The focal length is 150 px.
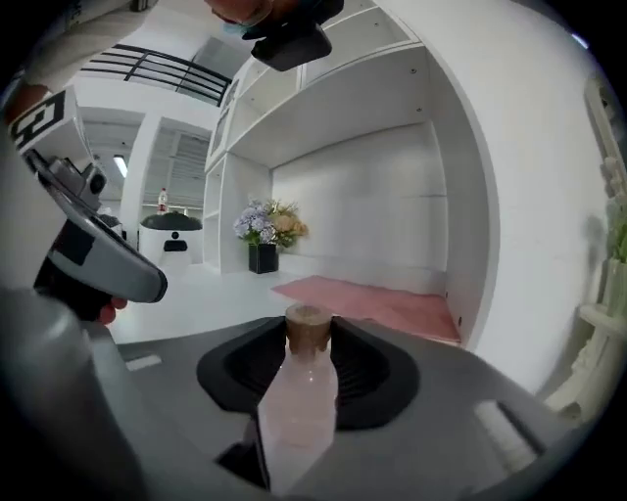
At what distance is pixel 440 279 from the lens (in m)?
0.29

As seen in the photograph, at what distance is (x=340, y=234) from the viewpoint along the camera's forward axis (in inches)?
18.46

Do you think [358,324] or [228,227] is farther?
[228,227]

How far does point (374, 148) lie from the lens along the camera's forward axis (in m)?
0.38

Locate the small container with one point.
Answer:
[300,400]

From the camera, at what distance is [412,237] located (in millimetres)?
342

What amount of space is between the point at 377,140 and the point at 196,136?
93.78 inches

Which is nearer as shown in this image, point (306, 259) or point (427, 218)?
point (427, 218)

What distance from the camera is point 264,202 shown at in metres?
0.64

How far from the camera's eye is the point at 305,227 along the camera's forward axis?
0.55 metres

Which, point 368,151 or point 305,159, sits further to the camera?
point 305,159

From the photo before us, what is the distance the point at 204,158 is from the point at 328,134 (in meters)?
2.71

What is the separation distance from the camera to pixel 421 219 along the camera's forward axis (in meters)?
0.33

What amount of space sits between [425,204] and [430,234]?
79 mm

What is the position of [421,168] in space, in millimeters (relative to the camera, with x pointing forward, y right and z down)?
(314, 288, -210)

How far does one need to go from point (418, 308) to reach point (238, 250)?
60.8 cm

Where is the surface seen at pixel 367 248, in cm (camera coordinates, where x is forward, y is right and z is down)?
(41.6, 15.8, 0.1)

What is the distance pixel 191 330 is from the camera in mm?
173
